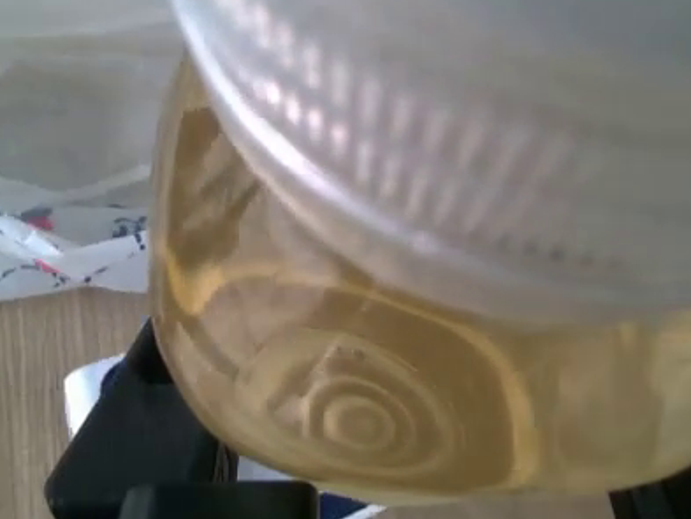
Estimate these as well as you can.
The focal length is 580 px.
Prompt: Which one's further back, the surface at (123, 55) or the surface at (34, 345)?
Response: The surface at (123, 55)

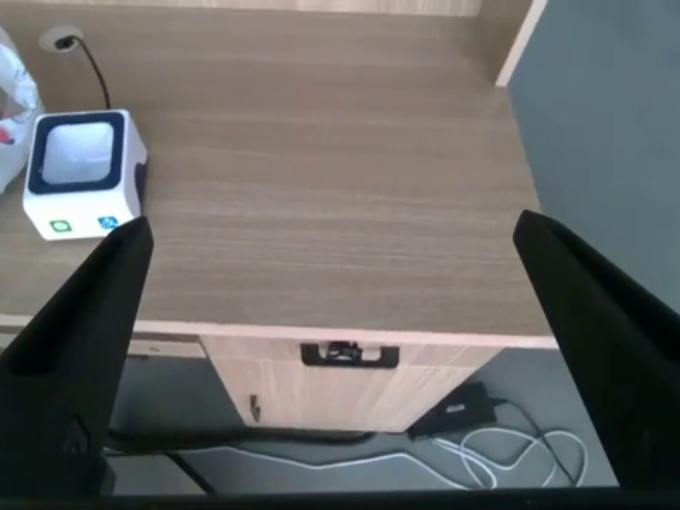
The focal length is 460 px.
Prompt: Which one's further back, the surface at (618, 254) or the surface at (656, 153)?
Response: The surface at (656, 153)

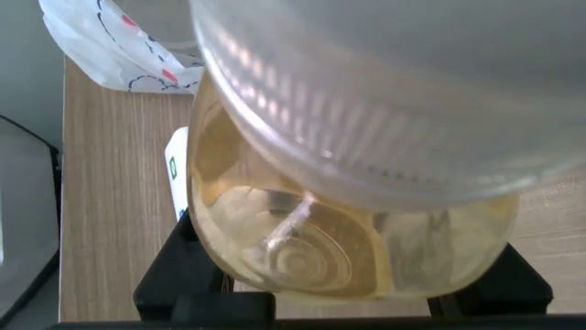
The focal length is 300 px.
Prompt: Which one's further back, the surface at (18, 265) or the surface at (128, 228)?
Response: The surface at (18, 265)

